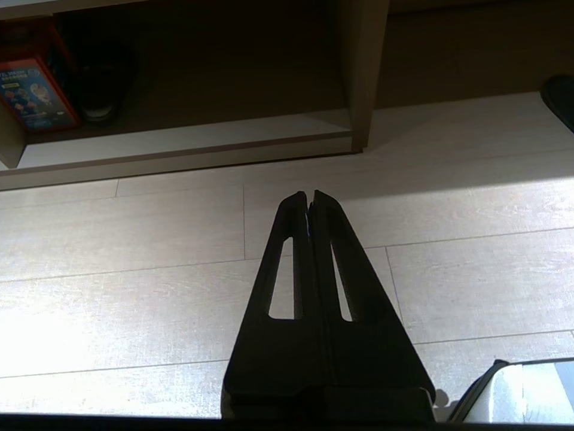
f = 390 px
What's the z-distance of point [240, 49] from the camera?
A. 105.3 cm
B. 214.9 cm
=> A
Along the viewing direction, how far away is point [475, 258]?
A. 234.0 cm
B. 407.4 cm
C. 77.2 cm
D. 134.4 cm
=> C
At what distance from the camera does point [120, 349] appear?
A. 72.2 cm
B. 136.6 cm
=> A
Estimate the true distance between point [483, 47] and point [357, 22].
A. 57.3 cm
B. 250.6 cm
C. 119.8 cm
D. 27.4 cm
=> A
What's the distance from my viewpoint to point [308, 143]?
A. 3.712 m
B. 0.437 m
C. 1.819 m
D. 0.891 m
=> D
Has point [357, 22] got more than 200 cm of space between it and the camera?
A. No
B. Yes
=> A
